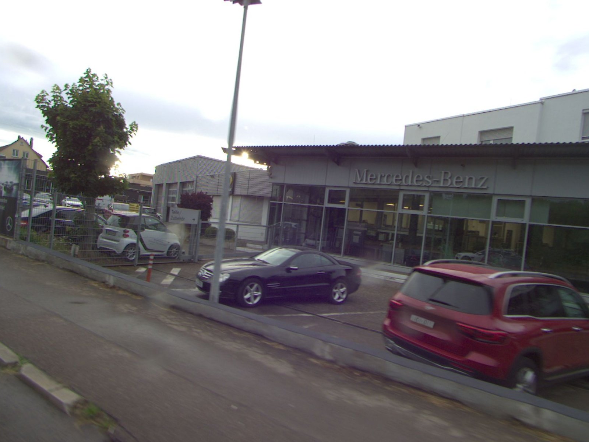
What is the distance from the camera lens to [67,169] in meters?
10.9

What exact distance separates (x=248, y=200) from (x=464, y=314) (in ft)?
74.1

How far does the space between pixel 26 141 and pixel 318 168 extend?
8588cm

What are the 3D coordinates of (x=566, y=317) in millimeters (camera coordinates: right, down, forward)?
(3857, 1318, 5206)

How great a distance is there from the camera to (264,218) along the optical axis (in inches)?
997

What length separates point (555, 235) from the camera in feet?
81.9

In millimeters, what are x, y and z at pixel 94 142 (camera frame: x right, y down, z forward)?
(-5693, -2149, 10289)

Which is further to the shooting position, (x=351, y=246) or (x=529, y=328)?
(x=351, y=246)

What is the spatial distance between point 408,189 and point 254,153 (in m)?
8.37

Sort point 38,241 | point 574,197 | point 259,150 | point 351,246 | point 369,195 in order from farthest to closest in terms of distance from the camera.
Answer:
1. point 351,246
2. point 369,195
3. point 259,150
4. point 574,197
5. point 38,241

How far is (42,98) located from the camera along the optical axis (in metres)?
10.6

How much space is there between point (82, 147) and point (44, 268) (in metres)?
4.93

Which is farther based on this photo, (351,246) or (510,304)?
(351,246)

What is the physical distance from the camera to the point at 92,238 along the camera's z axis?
11.5 metres

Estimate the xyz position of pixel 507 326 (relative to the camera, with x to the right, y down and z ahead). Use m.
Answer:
(2.49, 1.19, 4.29)

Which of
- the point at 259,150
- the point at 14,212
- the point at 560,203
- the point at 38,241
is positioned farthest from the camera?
the point at 259,150

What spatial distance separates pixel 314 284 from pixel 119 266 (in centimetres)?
614

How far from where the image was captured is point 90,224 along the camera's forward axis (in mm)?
11444

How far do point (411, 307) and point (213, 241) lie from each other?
1626 cm

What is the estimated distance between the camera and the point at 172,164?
40.8 metres

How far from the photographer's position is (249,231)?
25.9 meters

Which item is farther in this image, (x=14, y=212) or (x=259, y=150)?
(x=259, y=150)

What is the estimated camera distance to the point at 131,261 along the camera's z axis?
461 inches
